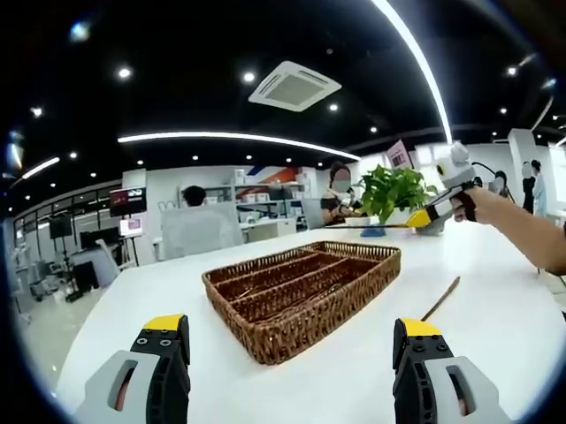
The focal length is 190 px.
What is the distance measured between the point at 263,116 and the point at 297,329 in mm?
3475

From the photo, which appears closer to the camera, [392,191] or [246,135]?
[392,191]

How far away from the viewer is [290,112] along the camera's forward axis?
2862 mm

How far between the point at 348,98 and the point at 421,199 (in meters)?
2.715

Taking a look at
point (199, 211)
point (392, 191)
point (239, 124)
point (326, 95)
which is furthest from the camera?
point (239, 124)

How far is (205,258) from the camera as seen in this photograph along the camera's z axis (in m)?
0.728

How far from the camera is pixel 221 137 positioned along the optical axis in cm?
349.4

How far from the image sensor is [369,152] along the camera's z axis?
15.472 feet

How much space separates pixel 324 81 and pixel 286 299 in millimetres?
2575

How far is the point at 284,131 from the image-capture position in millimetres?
3616

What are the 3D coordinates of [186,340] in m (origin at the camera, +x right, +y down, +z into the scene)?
(-0.061, 0.064, 0.080)

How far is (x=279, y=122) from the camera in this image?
10.465ft

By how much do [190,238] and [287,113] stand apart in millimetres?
2954

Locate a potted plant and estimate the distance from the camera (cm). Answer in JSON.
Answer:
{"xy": [393, 193], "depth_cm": 65.5}

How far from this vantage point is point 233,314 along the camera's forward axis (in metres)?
0.187

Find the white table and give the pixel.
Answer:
(495, 336)

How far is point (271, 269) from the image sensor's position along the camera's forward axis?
1.154 ft

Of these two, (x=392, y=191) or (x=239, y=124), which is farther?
(x=239, y=124)

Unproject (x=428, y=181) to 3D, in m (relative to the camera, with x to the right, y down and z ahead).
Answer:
(3.356, -1.172, 3.602)
